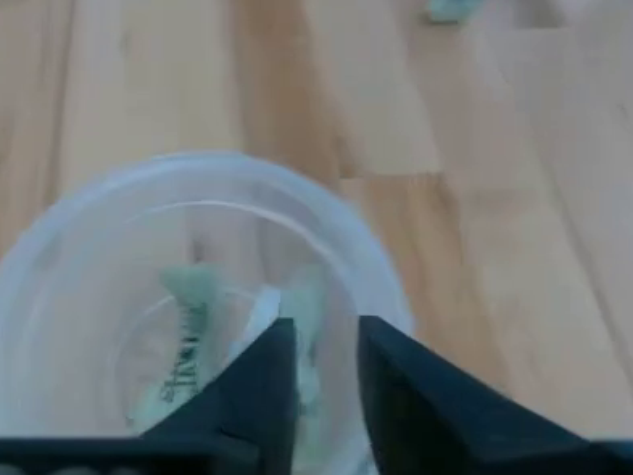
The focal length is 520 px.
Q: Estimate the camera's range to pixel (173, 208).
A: ~15.4 centimetres
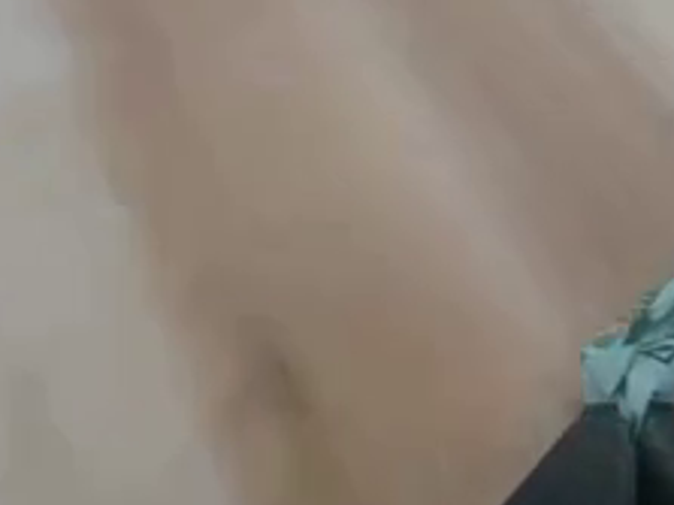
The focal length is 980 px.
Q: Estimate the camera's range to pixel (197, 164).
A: ~14.4 centimetres
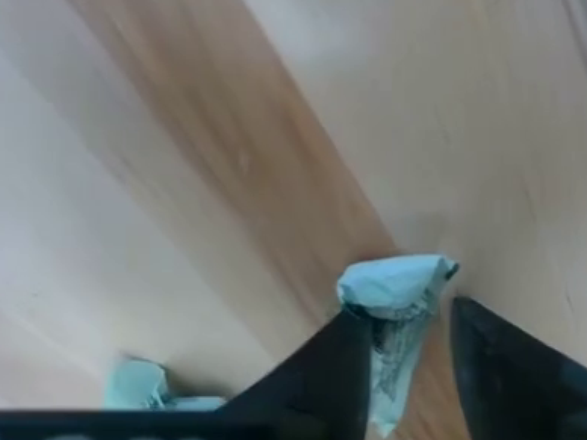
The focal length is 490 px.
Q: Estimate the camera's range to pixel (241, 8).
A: ~8.2 centimetres
